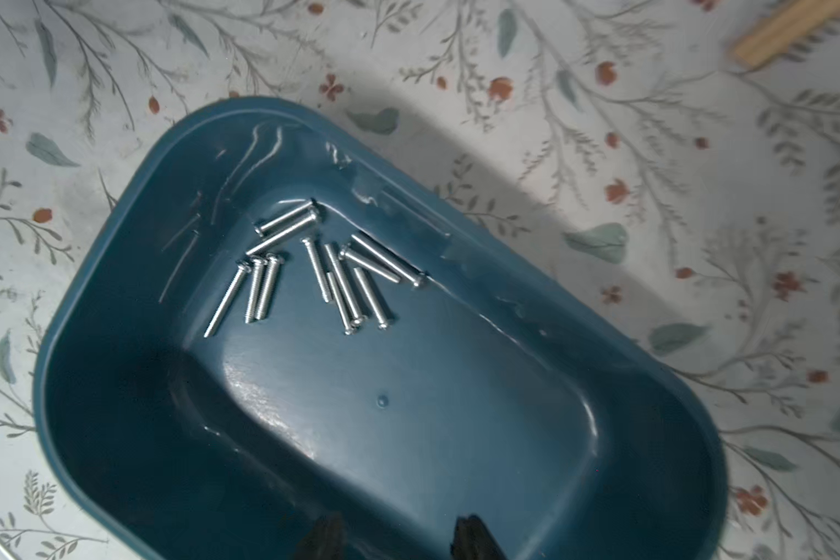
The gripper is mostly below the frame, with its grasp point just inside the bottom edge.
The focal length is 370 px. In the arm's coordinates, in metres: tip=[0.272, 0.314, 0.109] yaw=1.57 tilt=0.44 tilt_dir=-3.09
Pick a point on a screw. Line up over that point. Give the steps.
Screw: pixel (310, 239)
Spot straight below the gripper: (411, 419)
Gap right in the picture: about -0.053 m
Gap up in the picture: about 0.089 m
Picture right, in the arm's axes = (cos(yaw), sin(yaw)) = (cos(1.57), sin(1.57)) = (0.001, 1.000)
Picture up, in the arm's axes = (-sin(yaw), cos(yaw)) = (-1.000, 0.001)
Move = gap right * picture right + gap up * picture up = -0.053 * (0.001, 1.000) + 0.089 * (-1.000, 0.001) = (-0.089, -0.053) m
Target = tip + move = (0.272, 0.314) + (-0.089, -0.053) = (0.183, 0.261) m
Distance to move = sqrt((-0.089)^2 + (-0.053)^2) = 0.104 m
Lined up before the move (within 0.02 m)? 0.104 >= 0.02, so no
